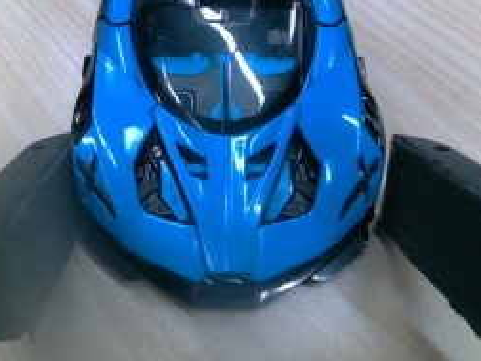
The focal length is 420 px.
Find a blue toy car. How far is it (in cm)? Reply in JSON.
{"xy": [228, 148], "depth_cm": 7.5}
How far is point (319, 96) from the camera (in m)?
0.08
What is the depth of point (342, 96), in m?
0.08
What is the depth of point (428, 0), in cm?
14.1
